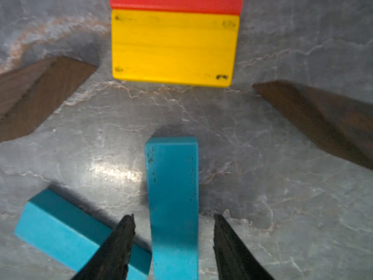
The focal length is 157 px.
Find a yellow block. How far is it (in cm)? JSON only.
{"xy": [174, 48], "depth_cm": 7.5}
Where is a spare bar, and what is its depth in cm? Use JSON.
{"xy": [62, 223], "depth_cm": 9.9}
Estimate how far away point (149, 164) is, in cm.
8.4
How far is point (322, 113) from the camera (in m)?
0.07
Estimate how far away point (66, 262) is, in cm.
10.6
